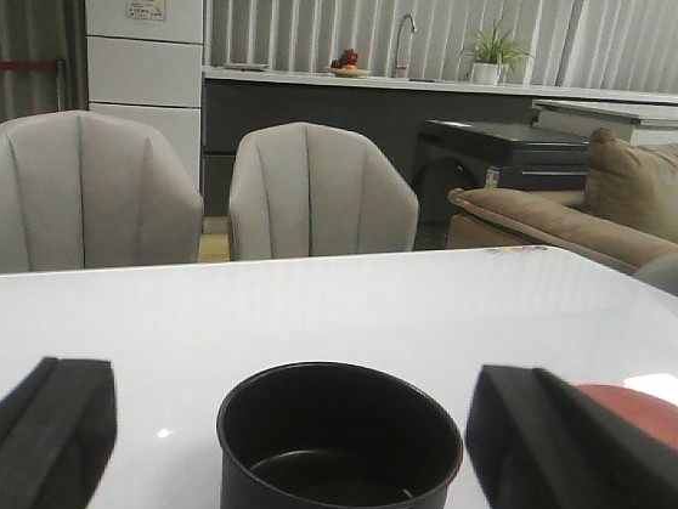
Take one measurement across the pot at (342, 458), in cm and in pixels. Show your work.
True size ≈ 15.3 cm
Edge pixels: (222, 472), (456, 472)
Size in pixels = 456 - 222 = 234 px
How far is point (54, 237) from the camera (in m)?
1.261
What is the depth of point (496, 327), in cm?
83.3
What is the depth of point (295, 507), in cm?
35.7
